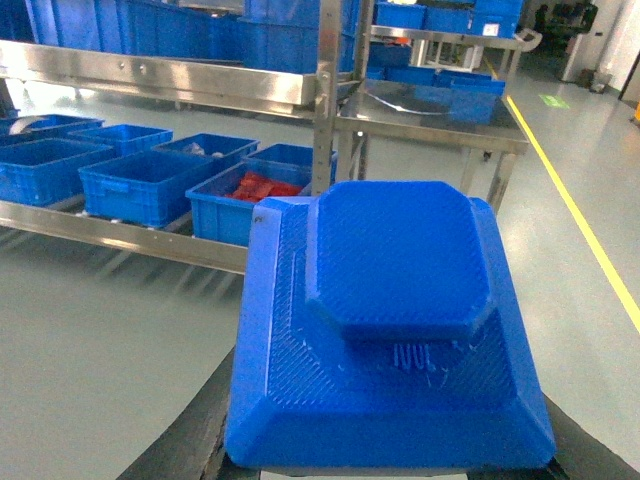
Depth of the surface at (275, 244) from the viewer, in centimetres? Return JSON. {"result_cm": 7.2}
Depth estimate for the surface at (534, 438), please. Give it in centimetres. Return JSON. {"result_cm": 6.2}
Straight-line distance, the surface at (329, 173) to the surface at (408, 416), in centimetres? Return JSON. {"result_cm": 119.5}
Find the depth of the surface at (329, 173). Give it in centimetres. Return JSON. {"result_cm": 122.8}
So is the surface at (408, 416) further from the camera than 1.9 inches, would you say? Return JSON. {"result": true}
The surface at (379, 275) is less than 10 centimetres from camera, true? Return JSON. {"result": true}
